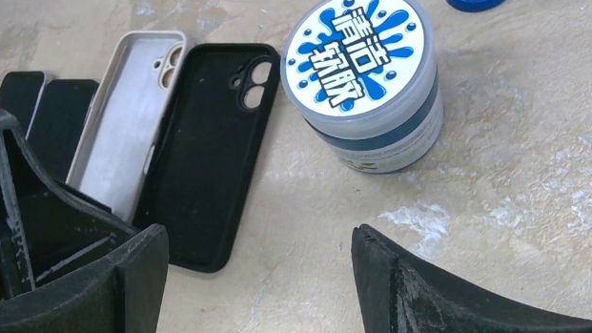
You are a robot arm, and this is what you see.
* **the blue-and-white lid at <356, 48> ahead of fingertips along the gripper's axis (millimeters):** 70
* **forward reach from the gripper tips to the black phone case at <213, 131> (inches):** 4.8
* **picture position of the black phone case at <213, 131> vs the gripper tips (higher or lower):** higher
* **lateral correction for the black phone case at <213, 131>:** left
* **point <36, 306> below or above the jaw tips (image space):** below
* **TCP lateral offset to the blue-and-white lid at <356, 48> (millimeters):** right 39
